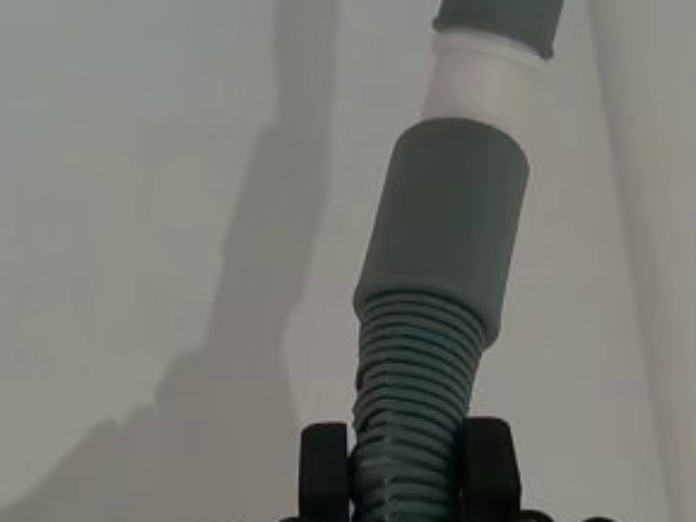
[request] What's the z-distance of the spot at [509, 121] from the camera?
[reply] 6.9 inches
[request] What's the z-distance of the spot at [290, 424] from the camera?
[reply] 9.0 inches
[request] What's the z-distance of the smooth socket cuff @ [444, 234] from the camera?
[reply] 6.6 inches
